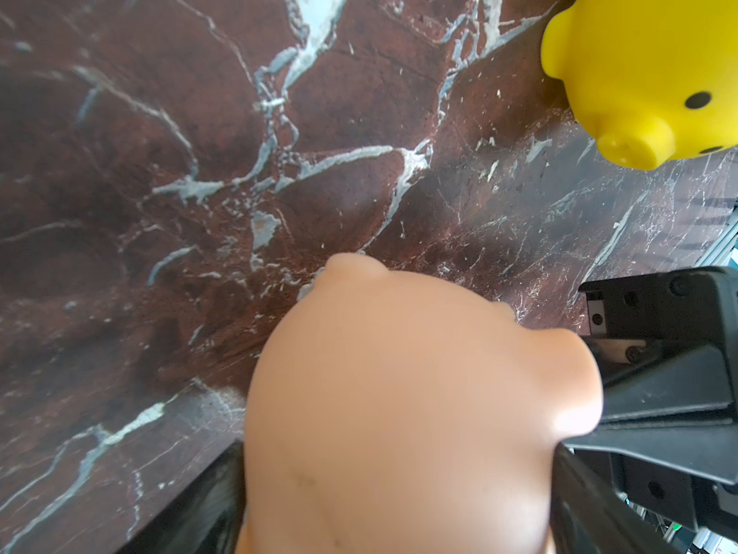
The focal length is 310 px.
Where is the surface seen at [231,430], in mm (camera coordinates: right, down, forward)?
(-61, 65, 145)

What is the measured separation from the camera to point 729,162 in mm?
368

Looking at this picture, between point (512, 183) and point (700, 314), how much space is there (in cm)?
10.6

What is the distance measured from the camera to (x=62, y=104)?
0.09m

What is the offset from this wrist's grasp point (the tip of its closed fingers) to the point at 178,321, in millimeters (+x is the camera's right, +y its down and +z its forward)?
(-77, -35, 25)

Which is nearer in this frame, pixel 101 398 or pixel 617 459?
pixel 101 398

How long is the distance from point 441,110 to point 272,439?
0.14 m

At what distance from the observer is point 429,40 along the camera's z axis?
130mm

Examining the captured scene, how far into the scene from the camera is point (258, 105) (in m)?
0.11

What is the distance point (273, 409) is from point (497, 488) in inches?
2.15

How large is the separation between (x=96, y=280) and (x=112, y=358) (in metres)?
0.03

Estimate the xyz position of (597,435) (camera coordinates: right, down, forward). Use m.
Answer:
(0.078, 0.051, 0.100)

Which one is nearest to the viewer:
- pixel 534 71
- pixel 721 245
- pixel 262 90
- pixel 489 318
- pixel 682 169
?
pixel 489 318

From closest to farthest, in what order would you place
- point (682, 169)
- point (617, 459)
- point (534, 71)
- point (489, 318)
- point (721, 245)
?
point (489, 318) < point (617, 459) < point (534, 71) < point (682, 169) < point (721, 245)

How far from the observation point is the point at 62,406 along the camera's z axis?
0.11 m

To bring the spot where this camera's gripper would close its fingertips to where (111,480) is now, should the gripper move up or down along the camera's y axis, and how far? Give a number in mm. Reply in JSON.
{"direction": "down", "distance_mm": 23}

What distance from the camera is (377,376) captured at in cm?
7.5

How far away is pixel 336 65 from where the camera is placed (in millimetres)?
116

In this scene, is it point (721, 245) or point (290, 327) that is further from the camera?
point (721, 245)

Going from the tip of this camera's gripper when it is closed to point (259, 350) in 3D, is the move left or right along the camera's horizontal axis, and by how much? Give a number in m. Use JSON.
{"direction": "left", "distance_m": 0.054}

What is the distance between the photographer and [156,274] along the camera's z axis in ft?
0.37

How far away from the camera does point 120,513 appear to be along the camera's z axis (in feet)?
0.43

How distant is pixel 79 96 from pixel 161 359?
80mm

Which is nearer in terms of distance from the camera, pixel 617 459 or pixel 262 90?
pixel 262 90

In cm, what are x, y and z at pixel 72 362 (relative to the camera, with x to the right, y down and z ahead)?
(-9.6, 2.6, 10.9)

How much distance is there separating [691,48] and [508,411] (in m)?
0.14

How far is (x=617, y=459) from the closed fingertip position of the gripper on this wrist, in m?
0.13
